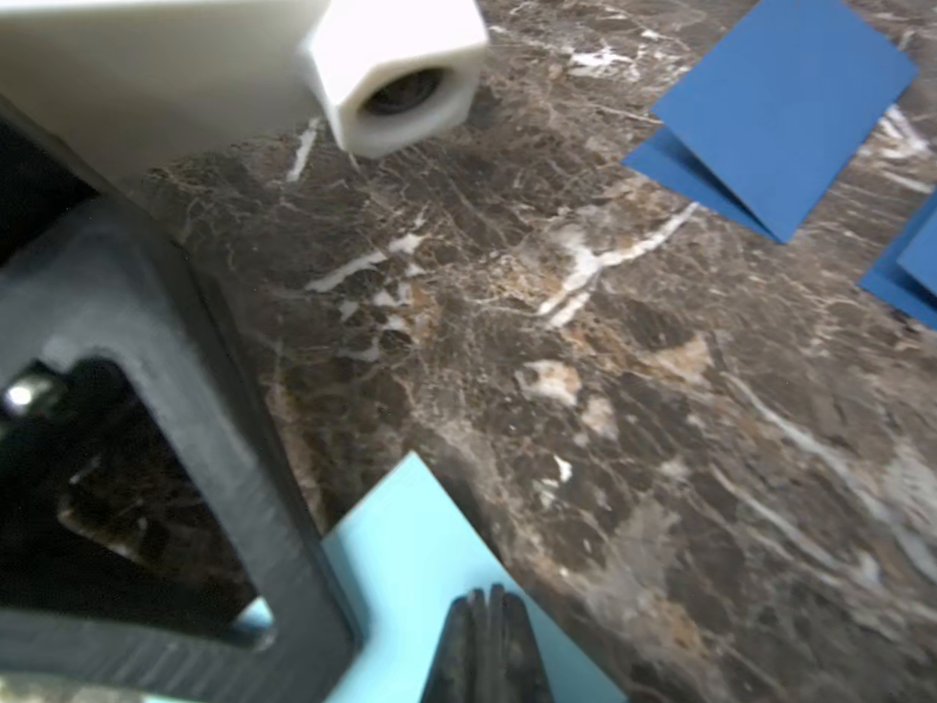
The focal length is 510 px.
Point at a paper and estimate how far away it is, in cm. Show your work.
Location: (774, 110)
Edges: (705, 56), (845, 164)
Size in the image = √((845 − 705)² + (164 − 56)²) = 177 px
True size ≈ 6.0 cm
Depth = focal length × true size ÷ size in the image = 510 × 6.0 ÷ 177 = 17.3 cm
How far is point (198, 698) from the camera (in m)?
0.075
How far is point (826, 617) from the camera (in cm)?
10.0
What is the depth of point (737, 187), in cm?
15.9
